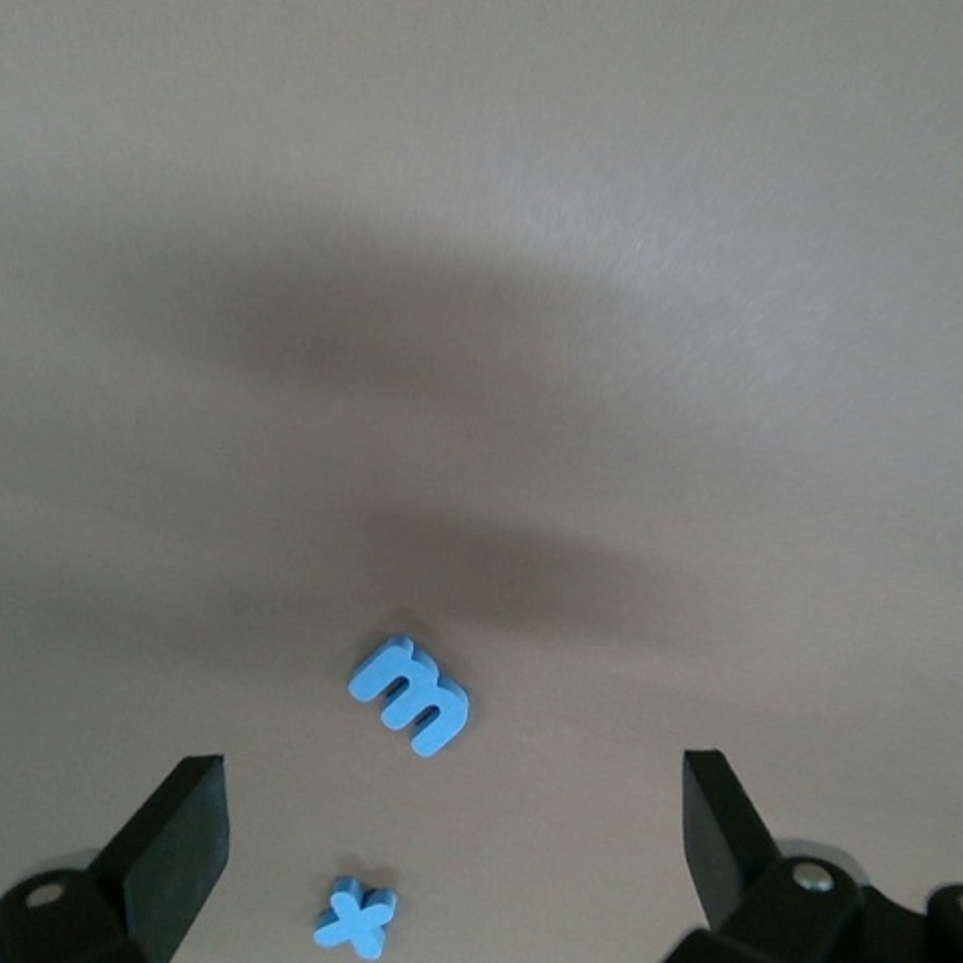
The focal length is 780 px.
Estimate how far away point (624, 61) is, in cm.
20.5
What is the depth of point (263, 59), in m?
0.206
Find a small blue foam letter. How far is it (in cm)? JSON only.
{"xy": [402, 671], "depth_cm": 24.2}
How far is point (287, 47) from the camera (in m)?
0.205
